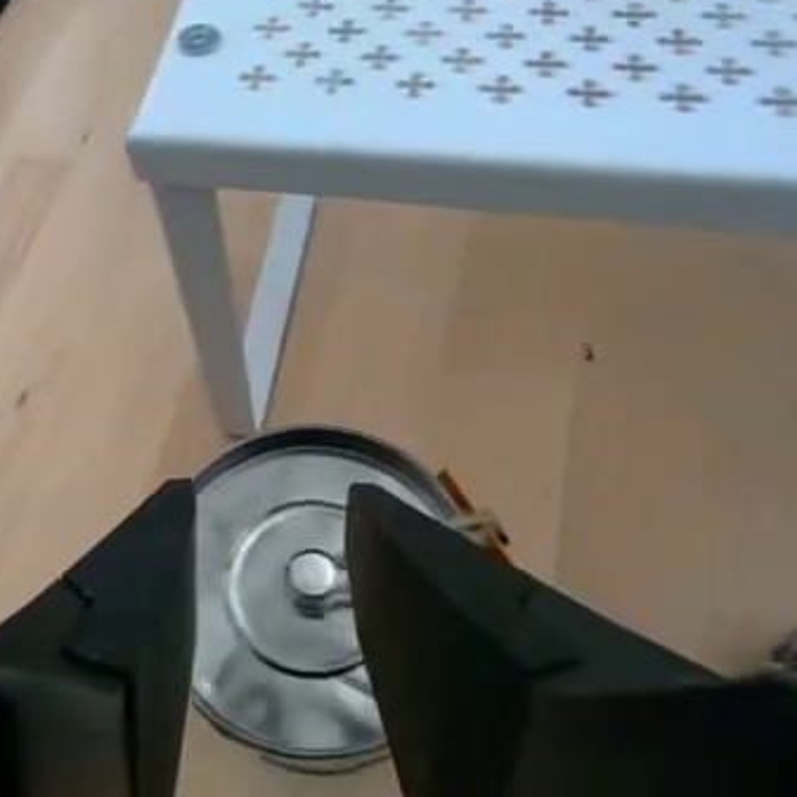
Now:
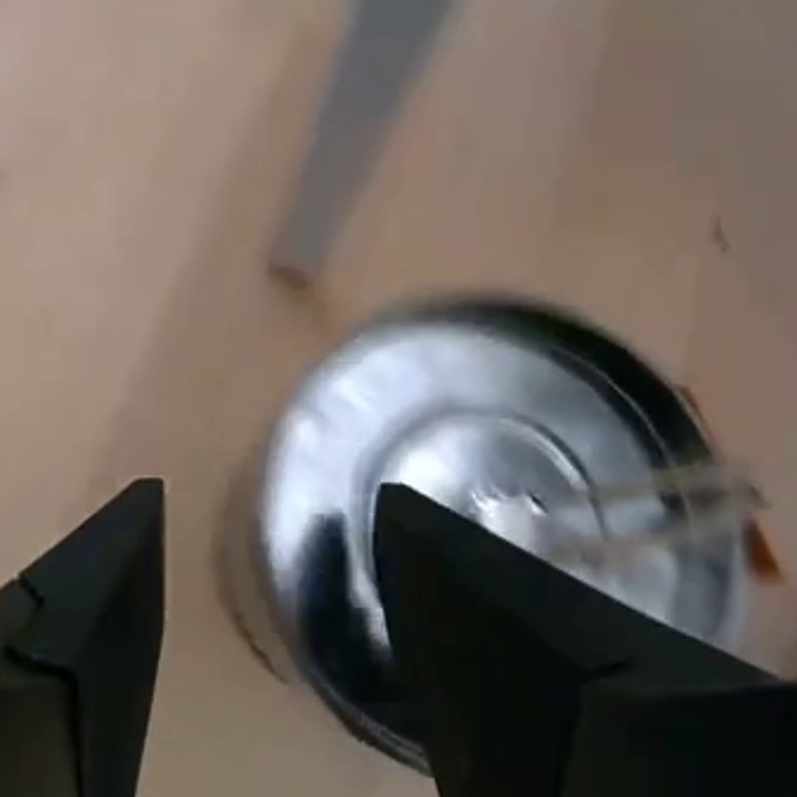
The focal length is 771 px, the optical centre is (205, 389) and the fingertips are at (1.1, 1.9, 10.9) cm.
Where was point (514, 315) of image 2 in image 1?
[322, 435]
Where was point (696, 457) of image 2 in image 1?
[461, 511]
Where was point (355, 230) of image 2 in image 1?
[287, 396]
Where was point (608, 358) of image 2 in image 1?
[383, 456]
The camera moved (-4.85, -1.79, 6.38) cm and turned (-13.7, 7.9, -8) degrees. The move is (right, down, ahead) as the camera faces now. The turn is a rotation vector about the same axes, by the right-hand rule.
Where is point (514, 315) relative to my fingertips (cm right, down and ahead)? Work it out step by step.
Match in image 1: (322, 435)
Lens distortion: small
Corrected for the turn = (322, 435) rotated by (13.7, -7.9, 8) degrees = (221, 258)
Shift in x = 221 - 514 = -293 px
Pixels from centre = 221 - 205 = 16 px
Depth = (focal length × move right - pixels from centre × move ahead) / shift = (771 × (-4.85) - 16 × 6.38) / (-293) = (-3739.35 - 102.08) / (-293) = -3841.43 / (-293) = 13.1 cm
Right of the camera = (x - centre x) × depth / focal length = (514 - 205) × 13.1 / 771 = 5.3 cm
Down from the camera = (y - centre y) × depth / focal length = (315 - 389) × 13.1 / 771 = -1.3 cm
From the fingertips = (right, down, depth) - fingertips = (5.3, -1.3, 13.1) - (1.1, 1.9, 10.9) = (4.2, -3.2, 2.2) cm
Between the fingers? no
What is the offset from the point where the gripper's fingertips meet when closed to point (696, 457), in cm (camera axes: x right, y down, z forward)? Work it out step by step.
Match in image 1: (461, 511)
Lens distortion: small
Corrected for the turn = (461, 511) rotated by (13.7, -7.9, 8) degrees = (339, 350)
Shift in x = 339 - 696 = -357 px
Pixels from centre = 339 - 205 = 134 px
Depth = (focal length × move right - pixels from centre × move ahead) / shift = (771 × (-4.85) - 134 × 6.38) / (-357) = (-3739.35 - 854.92) / (-357) = -4594.27 / (-357) = 12.9 cm
Right of the camera = (x - centre x) × depth / focal length = (696 - 205) × 12.9 / 771 = 8.2 cm
Down from the camera = (y - centre y) × depth / focal length = (457 - 389) × 12.9 / 771 = 1.1 cm
From the fingertips = (right, down, depth) - fingertips = (8.2, 1.1, 12.9) - (1.1, 1.9, 10.9) = (7.1, -0.8, 2.0) cm
Between the fingers? no
